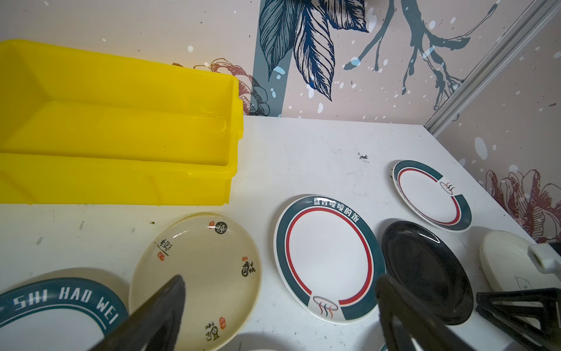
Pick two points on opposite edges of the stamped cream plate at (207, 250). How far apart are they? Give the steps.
Physical span ≈ 15.2 cm
Edges: (153, 241), (247, 320)
Span in the image = √((247 - 153)² + (320 - 241)²) = 123 px
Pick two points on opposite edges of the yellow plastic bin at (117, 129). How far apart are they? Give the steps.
Physical span ≈ 24.1 cm
Edges: (120, 203), (121, 57)
Span in the image = √((121 - 120)² + (203 - 57)²) = 146 px
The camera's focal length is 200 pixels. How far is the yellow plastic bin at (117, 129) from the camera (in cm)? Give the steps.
Distance = focal length · physical span / span in the image = 200 · 24.1 / 146 = 33.0 cm
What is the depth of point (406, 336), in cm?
7.8
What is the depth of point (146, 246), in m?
0.266
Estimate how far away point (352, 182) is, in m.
0.435
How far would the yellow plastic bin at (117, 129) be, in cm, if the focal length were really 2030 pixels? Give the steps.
Distance = focal length · physical span / span in the image = 2030 · 24.1 / 146 = 335.1 cm
